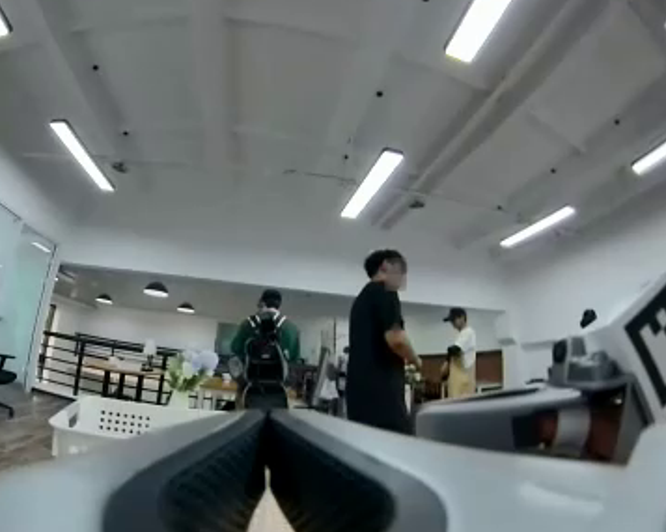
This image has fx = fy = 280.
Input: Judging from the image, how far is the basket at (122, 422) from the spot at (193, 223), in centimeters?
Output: 392.8 centimeters
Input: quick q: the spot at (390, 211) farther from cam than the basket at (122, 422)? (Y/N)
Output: Y
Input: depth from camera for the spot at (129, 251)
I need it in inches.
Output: 132.5 inches
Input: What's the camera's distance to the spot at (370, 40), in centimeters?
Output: 208.3 centimeters
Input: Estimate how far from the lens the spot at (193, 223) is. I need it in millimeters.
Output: 3823 millimeters
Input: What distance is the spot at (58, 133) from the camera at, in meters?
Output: 1.585 meters
